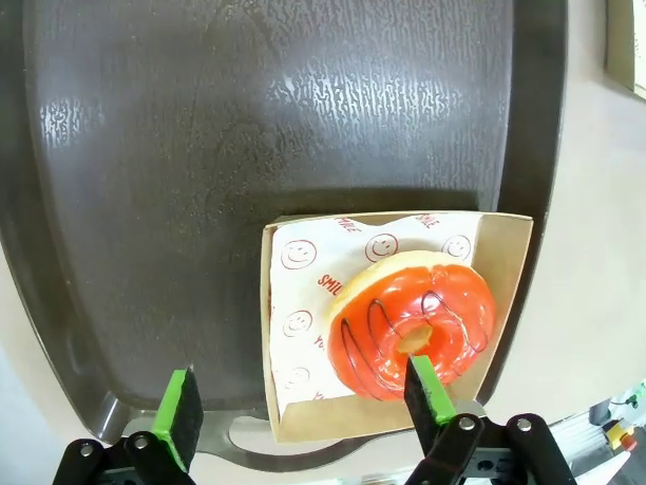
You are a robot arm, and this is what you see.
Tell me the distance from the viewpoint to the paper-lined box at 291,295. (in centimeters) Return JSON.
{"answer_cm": 18.6}
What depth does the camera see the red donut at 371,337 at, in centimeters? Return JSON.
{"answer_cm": 18.5}
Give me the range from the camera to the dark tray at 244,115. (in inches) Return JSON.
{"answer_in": 6.6}
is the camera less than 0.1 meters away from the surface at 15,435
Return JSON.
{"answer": false}
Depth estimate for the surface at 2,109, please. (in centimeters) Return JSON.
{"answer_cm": 13.2}
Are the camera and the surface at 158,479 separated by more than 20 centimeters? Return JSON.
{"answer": false}
